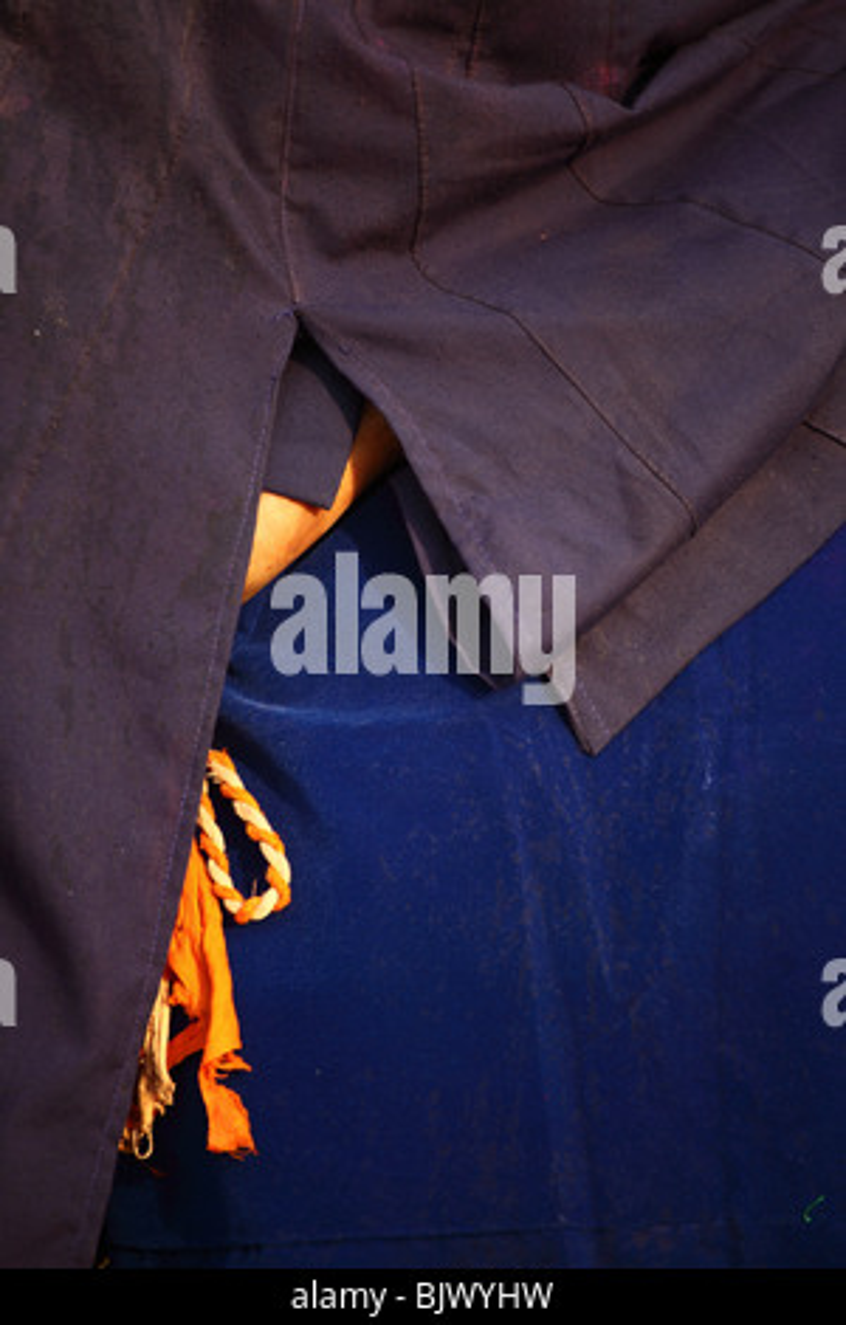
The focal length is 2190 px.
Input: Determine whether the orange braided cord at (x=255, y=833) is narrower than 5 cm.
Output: Yep
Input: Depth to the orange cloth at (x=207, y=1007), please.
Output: Around 104.7 cm
